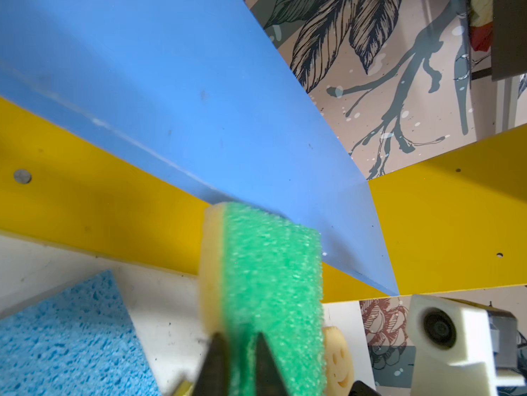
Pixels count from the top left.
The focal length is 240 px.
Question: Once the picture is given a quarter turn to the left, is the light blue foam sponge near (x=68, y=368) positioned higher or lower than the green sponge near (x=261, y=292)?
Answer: lower

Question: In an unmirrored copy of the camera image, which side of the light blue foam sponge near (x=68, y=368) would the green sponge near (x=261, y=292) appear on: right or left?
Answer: right

